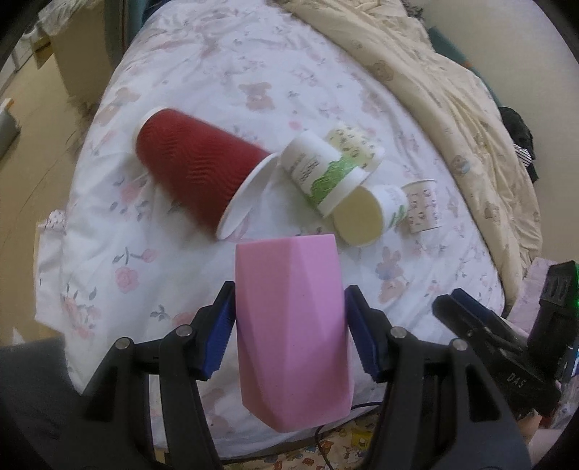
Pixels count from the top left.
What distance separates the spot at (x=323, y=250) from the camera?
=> 4.0 in
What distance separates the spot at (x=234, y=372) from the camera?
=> 6.5 in
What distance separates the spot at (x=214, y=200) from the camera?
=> 5.9 in
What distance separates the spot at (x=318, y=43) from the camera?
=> 15.2 in
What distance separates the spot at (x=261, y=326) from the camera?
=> 3.6 in
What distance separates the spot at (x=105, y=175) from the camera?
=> 6.0 in
